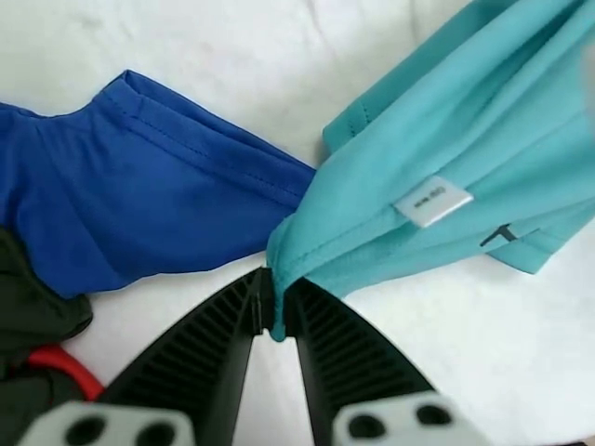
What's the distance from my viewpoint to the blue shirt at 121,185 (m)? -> Roughly 0.184 metres
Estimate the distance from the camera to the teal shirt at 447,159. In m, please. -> Roughly 0.130 metres
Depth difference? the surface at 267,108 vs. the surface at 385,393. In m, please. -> Roughly 0.096 metres
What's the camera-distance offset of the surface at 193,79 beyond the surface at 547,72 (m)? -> Roughly 0.051 metres
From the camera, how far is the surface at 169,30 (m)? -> Roughly 0.179 metres
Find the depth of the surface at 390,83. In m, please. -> Roughly 0.157 metres
